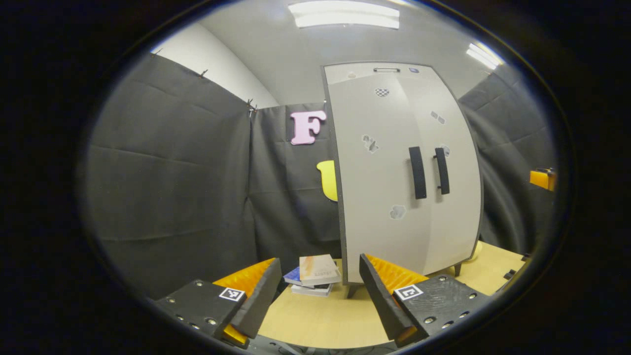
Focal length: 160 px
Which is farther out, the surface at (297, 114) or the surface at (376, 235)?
the surface at (297, 114)

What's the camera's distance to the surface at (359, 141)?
13.1 inches

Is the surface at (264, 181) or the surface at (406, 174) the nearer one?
the surface at (406, 174)

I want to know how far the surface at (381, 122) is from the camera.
12.4 inches

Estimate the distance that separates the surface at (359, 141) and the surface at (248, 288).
13.6 inches

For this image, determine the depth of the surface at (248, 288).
2.8 inches

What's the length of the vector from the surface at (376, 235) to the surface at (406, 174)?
6.2 inches

